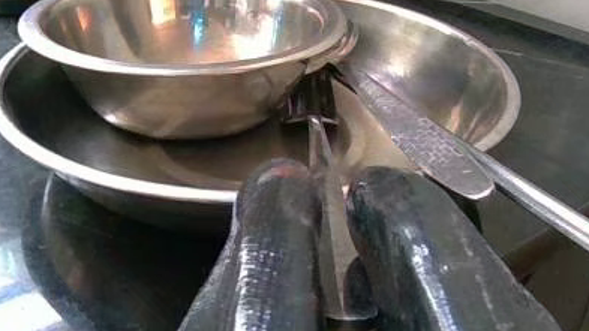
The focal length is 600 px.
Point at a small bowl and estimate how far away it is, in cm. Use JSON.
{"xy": [206, 86], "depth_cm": 18.9}
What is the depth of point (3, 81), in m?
0.197
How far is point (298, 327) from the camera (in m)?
0.060
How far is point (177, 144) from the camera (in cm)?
21.5
